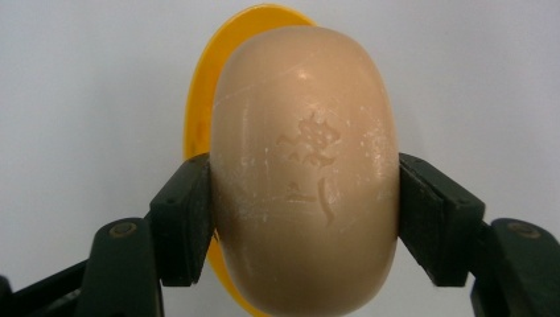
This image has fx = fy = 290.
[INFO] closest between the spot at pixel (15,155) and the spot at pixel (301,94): spot at pixel (301,94)
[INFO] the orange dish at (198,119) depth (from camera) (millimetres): 119
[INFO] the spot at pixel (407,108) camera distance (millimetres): 169
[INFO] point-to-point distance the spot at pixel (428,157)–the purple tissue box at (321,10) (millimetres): Not visible.
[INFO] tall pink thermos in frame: False.
